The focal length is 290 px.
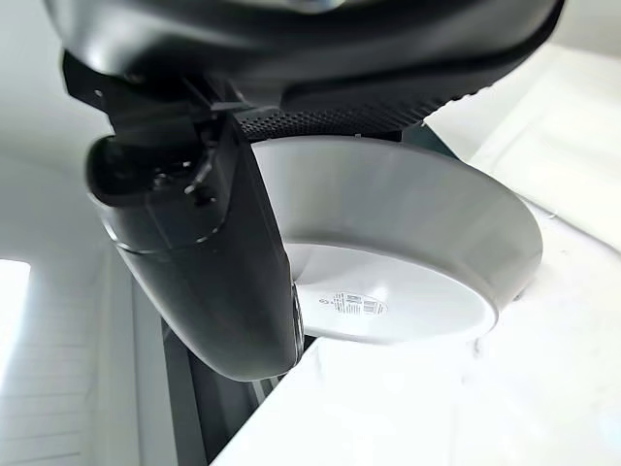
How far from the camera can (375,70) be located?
0.158ft

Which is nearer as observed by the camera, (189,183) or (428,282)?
(189,183)

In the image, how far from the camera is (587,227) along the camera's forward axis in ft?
1.633

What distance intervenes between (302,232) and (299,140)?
0.033 metres

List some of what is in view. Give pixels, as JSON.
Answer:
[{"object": "plate", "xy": [408, 252]}]

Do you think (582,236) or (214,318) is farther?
(582,236)

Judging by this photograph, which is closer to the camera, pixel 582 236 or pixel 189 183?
pixel 189 183

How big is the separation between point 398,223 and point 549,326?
0.640 m

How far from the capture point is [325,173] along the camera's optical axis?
103 mm

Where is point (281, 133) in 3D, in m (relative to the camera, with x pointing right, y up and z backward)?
(-0.010, 0.037, -0.098)

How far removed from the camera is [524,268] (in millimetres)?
126

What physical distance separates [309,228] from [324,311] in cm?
9.6

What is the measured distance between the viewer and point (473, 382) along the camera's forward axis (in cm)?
61.9

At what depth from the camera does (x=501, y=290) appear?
4.81 inches

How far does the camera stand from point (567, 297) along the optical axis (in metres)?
0.544

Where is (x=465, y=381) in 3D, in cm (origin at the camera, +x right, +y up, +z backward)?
(33.3, -30.0, -62.9)

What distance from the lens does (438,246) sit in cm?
10.7

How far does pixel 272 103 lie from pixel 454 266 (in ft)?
0.292
